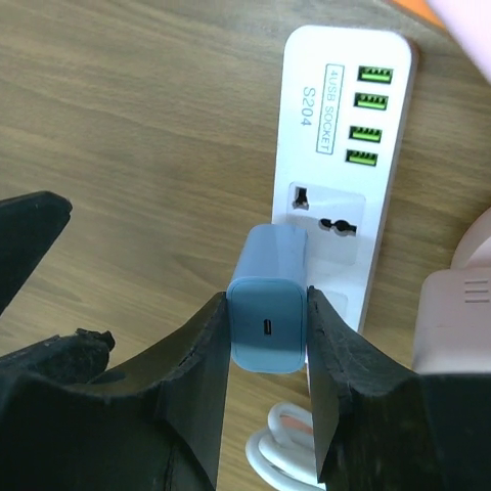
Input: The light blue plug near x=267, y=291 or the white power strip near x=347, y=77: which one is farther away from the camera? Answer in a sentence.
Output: Of the light blue plug near x=267, y=291 and the white power strip near x=347, y=77, the more distant from the viewpoint is the white power strip.
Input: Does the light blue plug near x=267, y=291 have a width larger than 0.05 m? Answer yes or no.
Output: no
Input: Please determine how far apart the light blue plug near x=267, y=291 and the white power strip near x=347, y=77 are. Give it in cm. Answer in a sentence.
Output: The white power strip near x=347, y=77 lies at a distance from the light blue plug near x=267, y=291 of about 8.7 cm.
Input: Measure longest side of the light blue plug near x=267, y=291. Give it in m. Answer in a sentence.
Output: Measured along its longest side, the light blue plug near x=267, y=291 is about 0.059 m.
